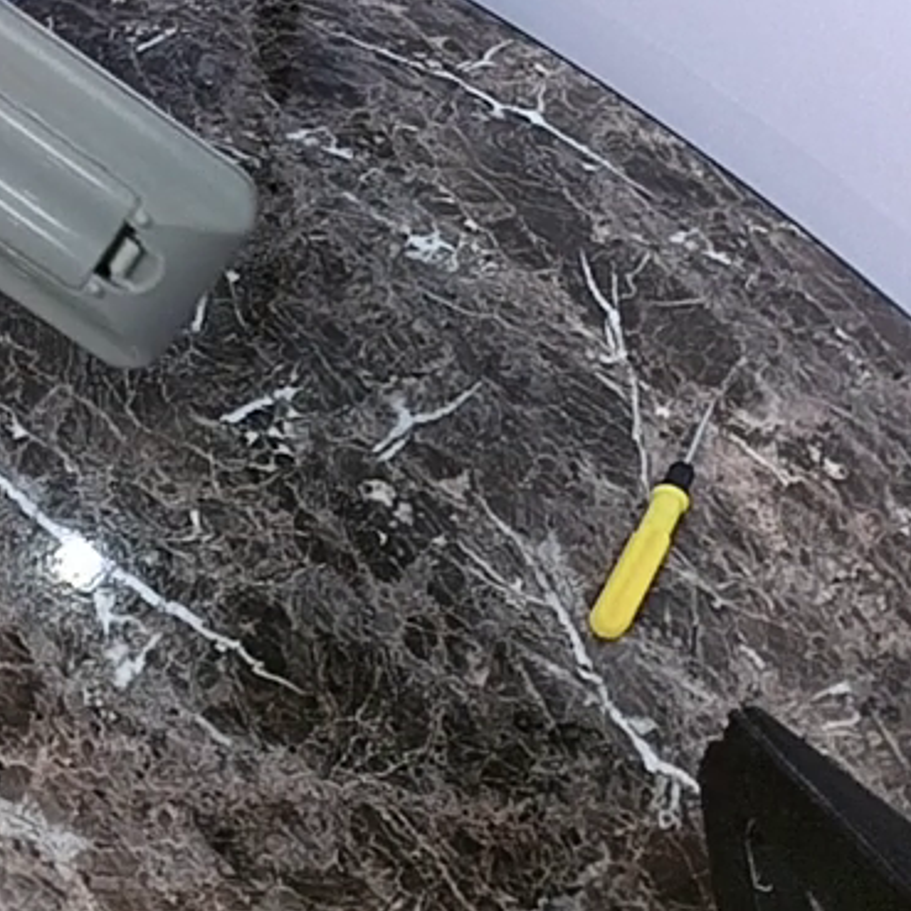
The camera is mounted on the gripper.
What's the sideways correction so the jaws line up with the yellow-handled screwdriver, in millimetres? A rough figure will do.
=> right 126mm
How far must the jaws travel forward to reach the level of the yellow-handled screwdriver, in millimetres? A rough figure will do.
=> about 211mm
